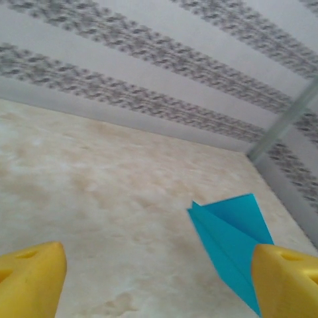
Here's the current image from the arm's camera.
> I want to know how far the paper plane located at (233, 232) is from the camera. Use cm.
It's roughly 25.4 cm from the lens.
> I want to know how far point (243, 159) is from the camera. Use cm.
It's roughly 90.6 cm from the lens.
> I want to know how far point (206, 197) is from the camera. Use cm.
It's roughly 62.8 cm from the lens.
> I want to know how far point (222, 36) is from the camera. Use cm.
It's roughly 63.3 cm from the lens.
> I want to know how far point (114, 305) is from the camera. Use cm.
It's roughly 34.1 cm from the lens.
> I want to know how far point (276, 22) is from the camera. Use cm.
It's roughly 65.0 cm from the lens.
